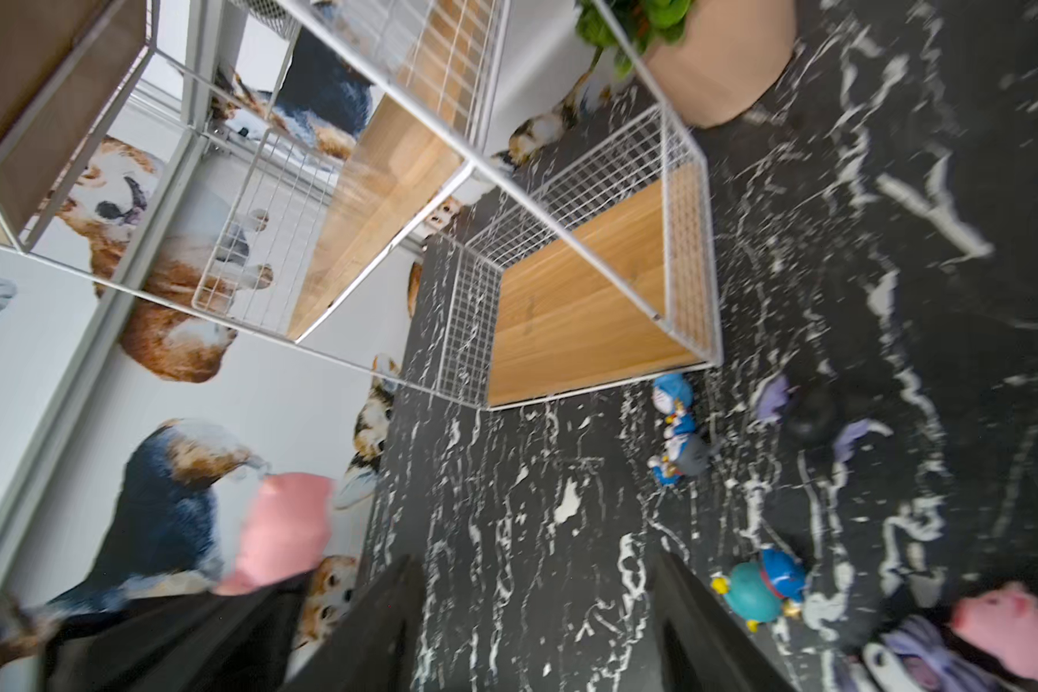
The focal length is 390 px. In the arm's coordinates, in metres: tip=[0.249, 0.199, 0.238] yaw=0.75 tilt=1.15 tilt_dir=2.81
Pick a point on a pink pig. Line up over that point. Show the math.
Pink pig: at (286, 531)
Where the gripper would land: (806, 570)
Gap right in the image ≈ -0.094 m
Gap up in the image ≈ 0.010 m
Image right, in the arm's axes = (cos(yaw), sin(yaw)) = (cos(0.75), sin(0.75)) = (0.732, 0.682)
Image up, in the arm's axes = (-sin(yaw), cos(yaw)) = (-0.682, 0.732)
Move = gap right × image right + gap up × image up = -0.094 × (0.732, 0.682) + 0.010 × (-0.682, 0.732) = (-0.076, -0.057) m
Goal = tip + move = (0.249, 0.199) + (-0.076, -0.057) = (0.173, 0.142) m
Length of the move = √((-0.076)² + (-0.057)²) = 0.095 m
Already lined up (within 0.02 m)? 0.095 ≥ 0.02, so no
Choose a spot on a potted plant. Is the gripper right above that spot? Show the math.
Potted plant: at (713, 46)
Where the gripper would land: (806, 570)
Gap right in the image ≈ 0.050 m (measured parallel to the ground, though from here the point appears left of the landing spot)
Gap up in the image ≈ 0.328 m
Image right, in the arm's axes = (cos(yaw), sin(yaw)) = (cos(0.75), sin(0.75)) = (0.732, 0.682)
Image up, in the arm's axes = (-sin(yaw), cos(yaw)) = (-0.682, 0.732)
Move = gap right × image right + gap up × image up = 0.050 × (0.732, 0.682) + 0.328 × (-0.682, 0.732) = (-0.187, 0.274) m
Goal = tip + move = (0.249, 0.199) + (-0.187, 0.274) = (0.062, 0.473) m
Length of the move = √((-0.187)² + 0.274²) = 0.332 m
Lined up (within 0.02 m)? 0.332 ≥ 0.02, so no
